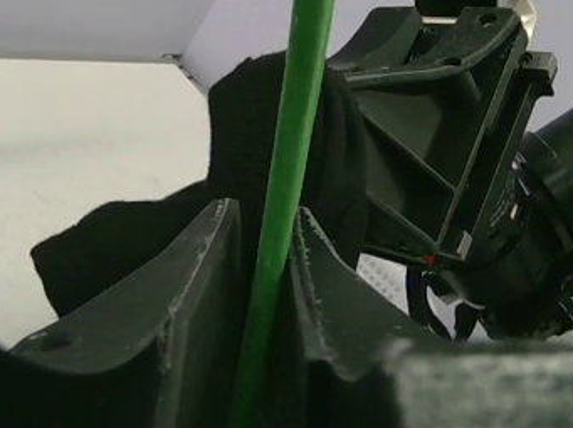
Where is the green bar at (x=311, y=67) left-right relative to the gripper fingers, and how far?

Right 0.4 inches

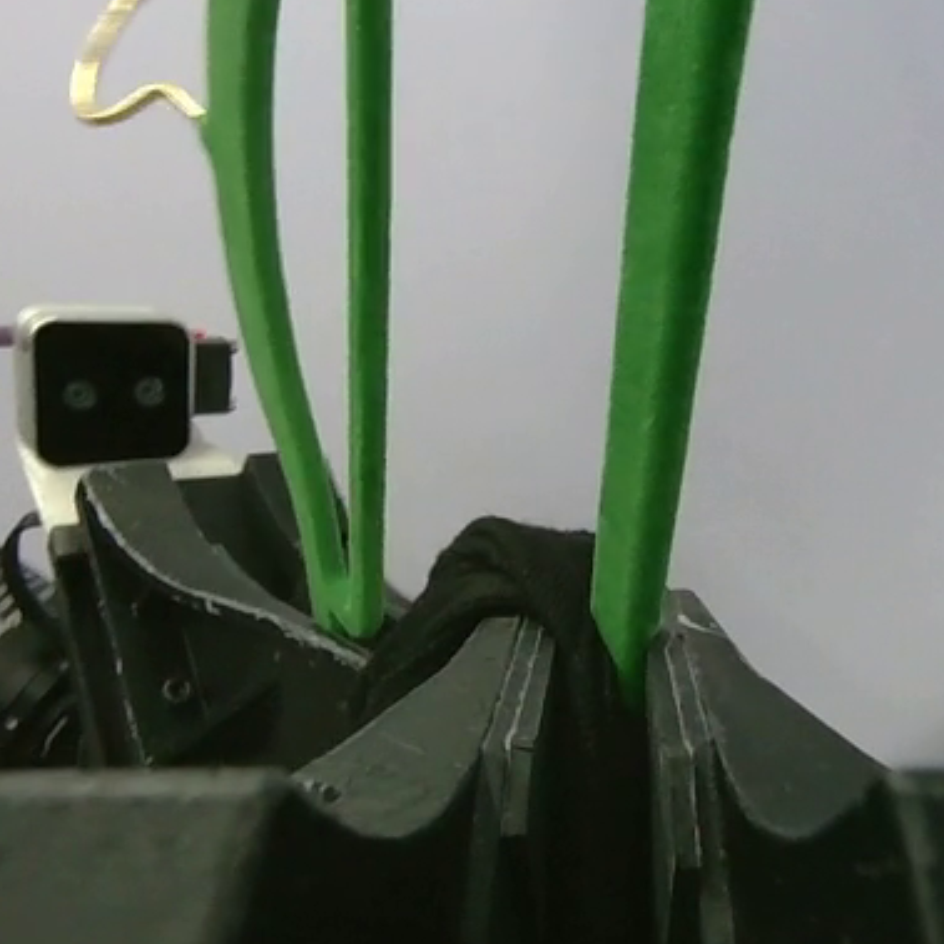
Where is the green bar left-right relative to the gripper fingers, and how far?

Right 0.4 inches

